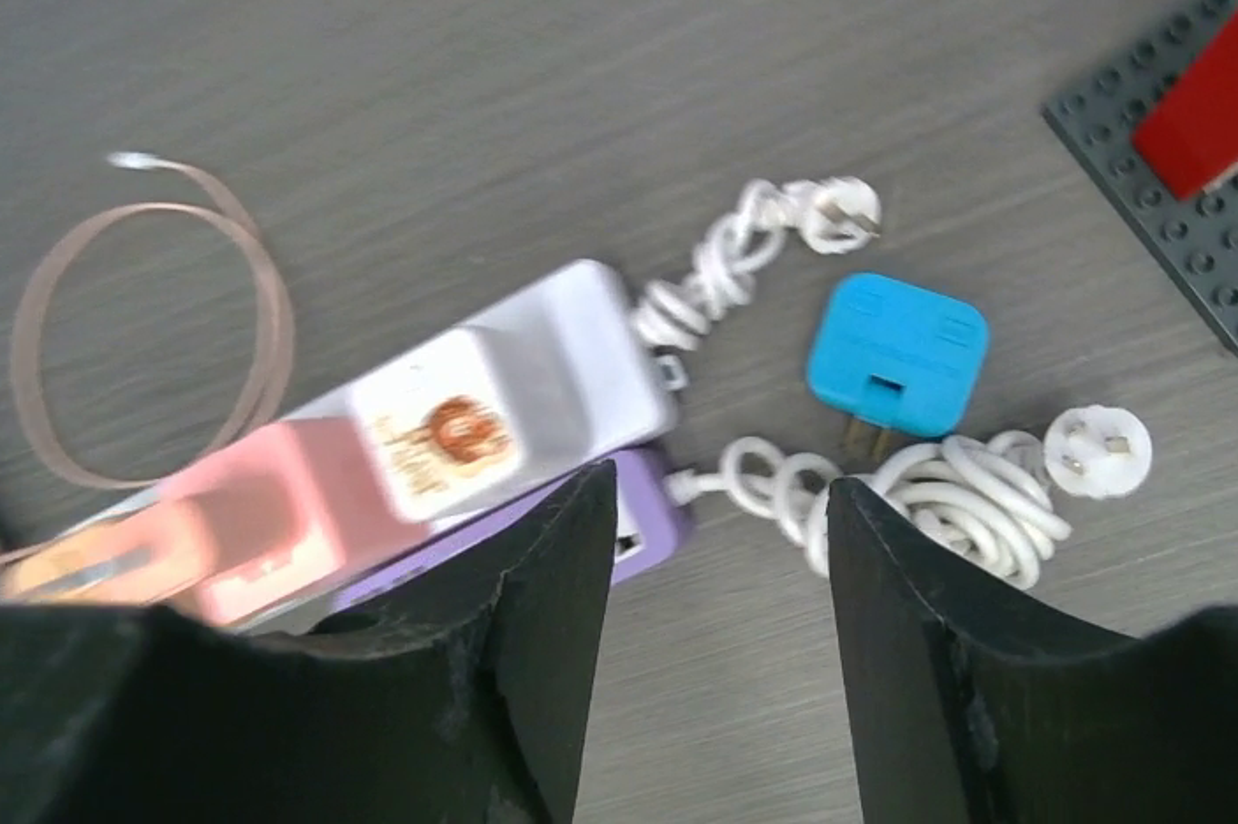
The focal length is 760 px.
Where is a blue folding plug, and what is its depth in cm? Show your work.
Location: (904, 338)
Endpoints: (813, 343), (968, 395)
Size in the image = sqrt((968 - 813)**2 + (395 - 343)**2) = 163 px
Real size ~ 6.5 cm
Depth = focal length * real size / size in the image = 760 * 6.5 / 163 = 30.3 cm
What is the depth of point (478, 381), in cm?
26.0
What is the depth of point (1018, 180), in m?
0.315
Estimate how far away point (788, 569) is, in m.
0.329
